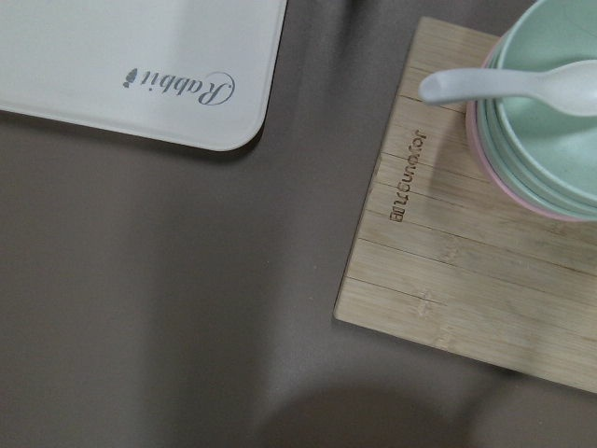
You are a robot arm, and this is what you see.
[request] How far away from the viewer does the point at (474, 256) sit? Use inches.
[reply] approximately 12.9 inches
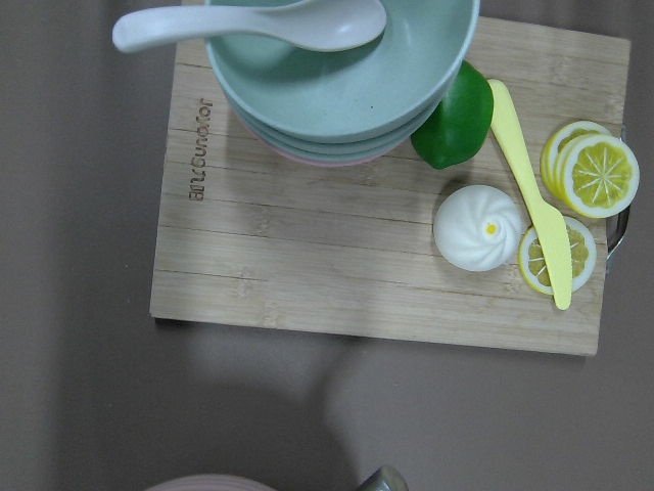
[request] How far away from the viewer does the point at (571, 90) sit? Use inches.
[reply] approximately 13.9 inches
